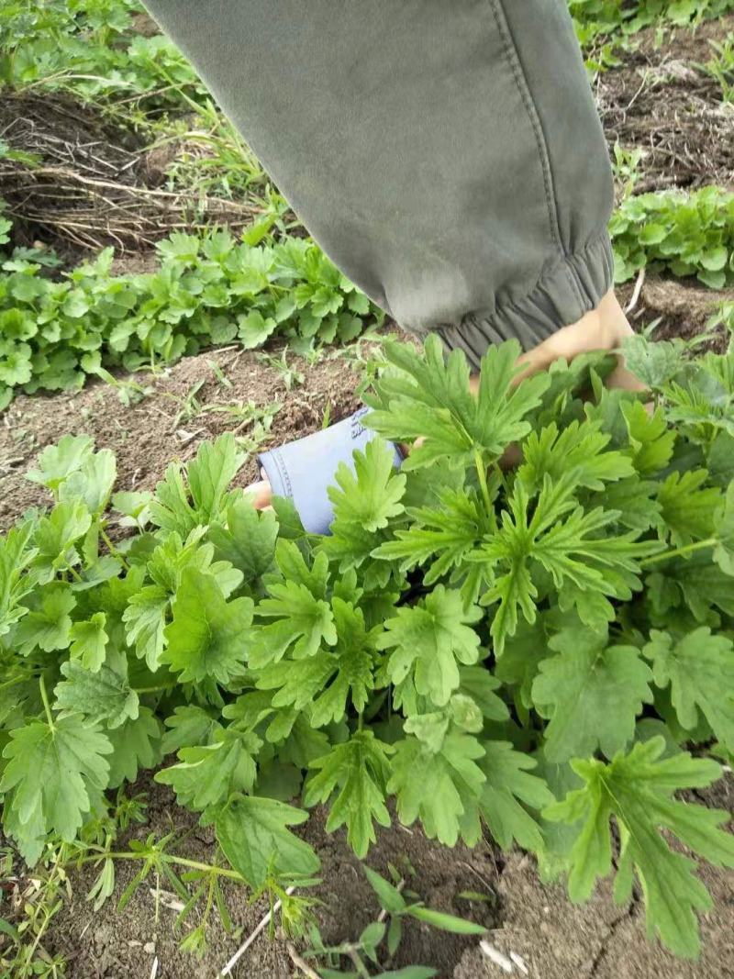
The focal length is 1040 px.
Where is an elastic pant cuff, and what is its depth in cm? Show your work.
Pixel: (539, 305)
Edge pixels: (449, 349), (613, 262)
Apparent span = √((613 − 449)² + (349 − 262)²) = 186 px
Physical span ≈ 11.8 cm
Depth = focal length × physical span ÷ apparent span = 1040 × 11.8 ÷ 186 = 66.0 cm
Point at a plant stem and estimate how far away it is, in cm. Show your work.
Pixel: (678, 551)
Edge pixels: (640, 564), (717, 540)
Apparent span = √((717 − 640)² + (564 − 540)²) = 81 px
Physical span ≈ 4.4 cm
Depth = focal length × physical span ÷ apparent span = 1040 × 4.4 ÷ 81 = 56.5 cm
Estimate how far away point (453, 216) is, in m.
0.60
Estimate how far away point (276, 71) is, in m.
0.56
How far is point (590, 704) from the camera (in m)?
0.55
